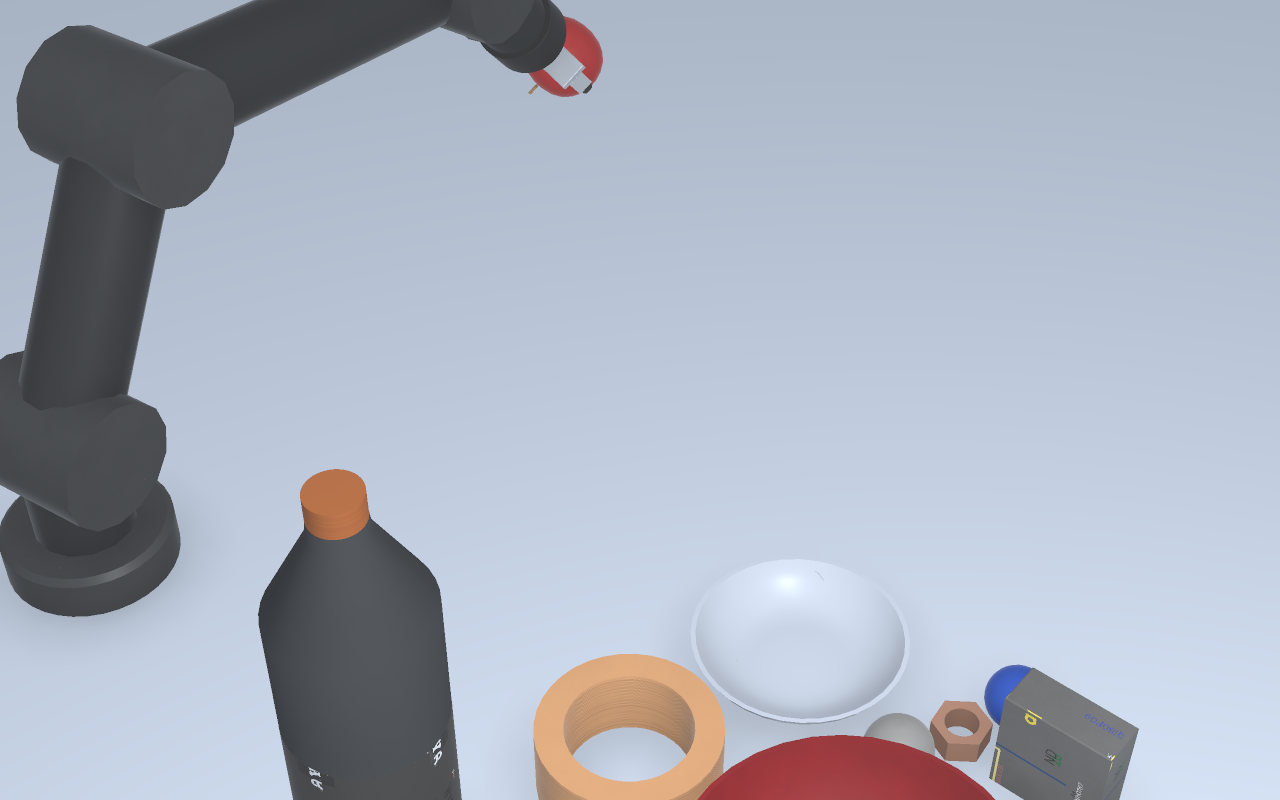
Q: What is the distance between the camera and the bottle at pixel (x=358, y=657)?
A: The z-distance from the camera to the bottle at pixel (x=358, y=657) is 901 mm.
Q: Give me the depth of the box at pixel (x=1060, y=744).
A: The scene depth at the box at pixel (x=1060, y=744) is 1084 mm.
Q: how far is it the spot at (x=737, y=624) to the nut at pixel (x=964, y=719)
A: From the spot at (x=737, y=624) to the nut at pixel (x=964, y=719) it is 154 mm.
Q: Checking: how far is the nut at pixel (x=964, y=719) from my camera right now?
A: The nut at pixel (x=964, y=719) is at a depth of 1169 mm.
